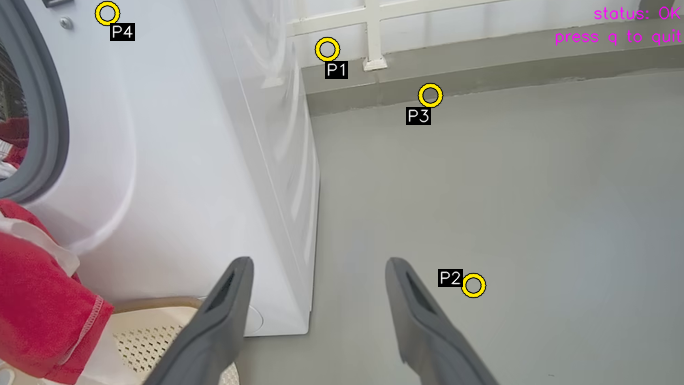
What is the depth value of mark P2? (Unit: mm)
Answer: About 514 millimetres
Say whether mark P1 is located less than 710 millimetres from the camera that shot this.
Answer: No
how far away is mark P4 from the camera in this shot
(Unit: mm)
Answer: About 207 millimetres
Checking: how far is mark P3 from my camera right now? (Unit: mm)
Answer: About 970 millimetres
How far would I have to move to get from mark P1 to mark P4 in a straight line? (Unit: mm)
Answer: About 952 millimetres
